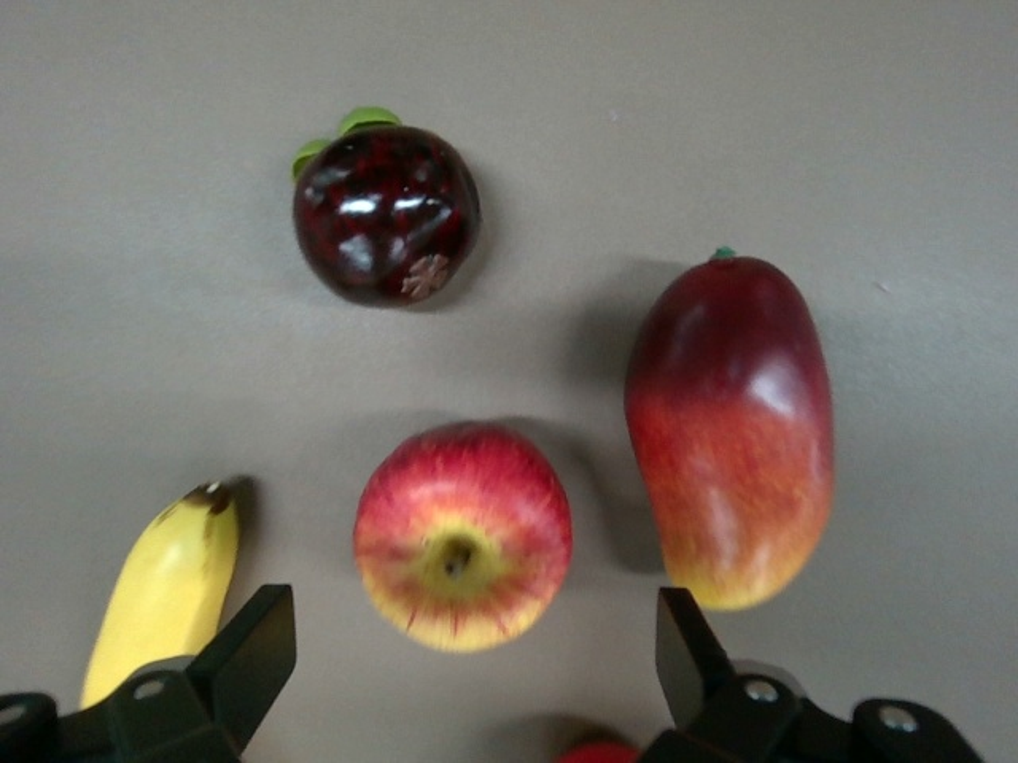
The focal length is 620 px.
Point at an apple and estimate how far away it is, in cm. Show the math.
Position in the image: (465, 525)
Edge pixels: (428, 429), (499, 642)
Size in the image = sqrt((499 - 428)**2 + (642 - 429)**2) = 225 px
Real size ~ 7.0 cm
Depth = focal length * real size / size in the image = 620 * 7.0 / 225 = 19.3 cm
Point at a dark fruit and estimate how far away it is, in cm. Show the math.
Position in the image: (387, 205)
Edge pixels: (309, 265), (459, 154)
Size in the image = sqrt((459 - 309)**2 + (265 - 154)**2) = 187 px
Real size ~ 5.9 cm
Depth = focal length * real size / size in the image = 620 * 5.9 / 187 = 19.6 cm
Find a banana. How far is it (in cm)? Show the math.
Position in the image: (164, 608)
Edge pixels: (116, 584), (219, 618)
Size in the image = sqrt((219 - 116)**2 + (618 - 584)**2) = 108 px
Real size ~ 3.8 cm
Depth = focal length * real size / size in the image = 620 * 3.8 / 108 = 21.8 cm
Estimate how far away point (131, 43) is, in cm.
22.6
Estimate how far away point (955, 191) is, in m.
0.23
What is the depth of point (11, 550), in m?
0.25
